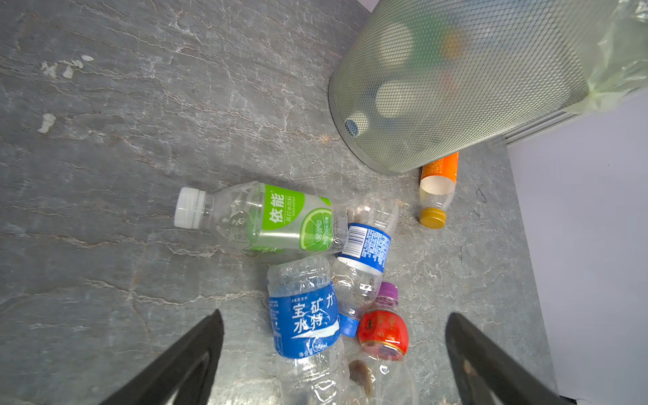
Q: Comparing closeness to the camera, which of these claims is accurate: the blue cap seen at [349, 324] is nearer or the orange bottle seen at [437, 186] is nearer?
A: the blue cap is nearer
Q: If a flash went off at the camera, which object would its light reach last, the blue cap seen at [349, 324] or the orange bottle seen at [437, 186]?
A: the orange bottle
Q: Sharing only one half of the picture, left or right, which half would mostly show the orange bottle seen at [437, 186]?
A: right
